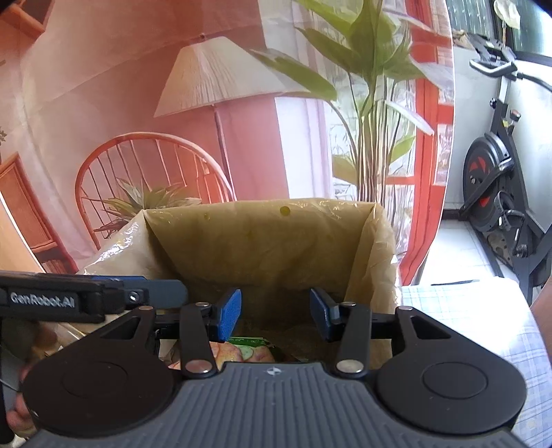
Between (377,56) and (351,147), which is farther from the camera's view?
(351,147)

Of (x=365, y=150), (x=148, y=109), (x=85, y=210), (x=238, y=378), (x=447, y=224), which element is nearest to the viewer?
(x=238, y=378)

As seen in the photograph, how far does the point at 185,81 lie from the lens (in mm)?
375

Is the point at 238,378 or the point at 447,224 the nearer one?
the point at 238,378

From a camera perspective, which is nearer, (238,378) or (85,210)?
(238,378)

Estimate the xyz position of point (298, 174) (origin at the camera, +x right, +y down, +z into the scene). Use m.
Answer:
(0.050, -0.106, 0.495)

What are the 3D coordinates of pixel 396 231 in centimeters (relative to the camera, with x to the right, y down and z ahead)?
(28.4, 0.6, 54.9)

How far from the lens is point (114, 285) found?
11.3 centimetres

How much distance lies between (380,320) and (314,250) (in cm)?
17.6

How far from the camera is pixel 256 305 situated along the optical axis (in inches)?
13.22

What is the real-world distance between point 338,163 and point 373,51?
9.15 inches

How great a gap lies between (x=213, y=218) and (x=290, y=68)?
11.61 inches

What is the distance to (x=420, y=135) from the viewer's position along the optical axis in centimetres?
44.1

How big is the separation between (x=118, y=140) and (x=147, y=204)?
0.510 feet

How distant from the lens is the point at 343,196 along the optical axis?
0.521m

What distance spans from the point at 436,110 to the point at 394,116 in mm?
111

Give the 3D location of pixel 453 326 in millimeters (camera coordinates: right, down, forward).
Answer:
(283, 154, 310)

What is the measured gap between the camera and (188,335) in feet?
0.228

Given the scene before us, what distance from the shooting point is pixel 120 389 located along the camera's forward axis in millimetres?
41

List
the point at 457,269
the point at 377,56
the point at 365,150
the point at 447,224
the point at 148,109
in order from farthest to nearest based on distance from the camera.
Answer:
the point at 447,224 > the point at 457,269 > the point at 365,150 > the point at 148,109 > the point at 377,56

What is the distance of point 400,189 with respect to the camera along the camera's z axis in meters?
0.499

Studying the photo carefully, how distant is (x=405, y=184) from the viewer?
19.46 inches

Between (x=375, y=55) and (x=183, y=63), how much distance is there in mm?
335
